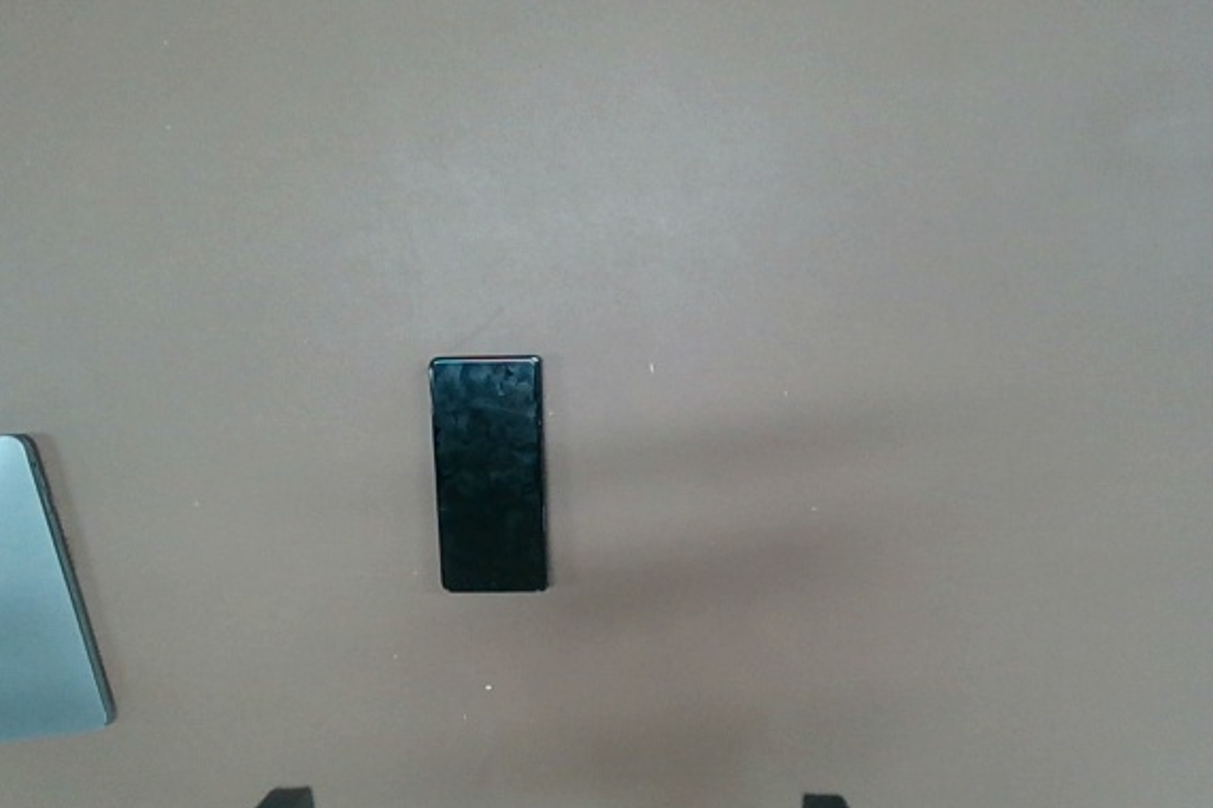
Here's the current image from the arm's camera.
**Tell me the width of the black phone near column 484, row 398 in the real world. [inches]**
2.8 in

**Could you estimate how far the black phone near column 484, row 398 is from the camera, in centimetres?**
53.6 cm

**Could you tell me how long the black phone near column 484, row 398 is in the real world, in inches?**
6.1 in

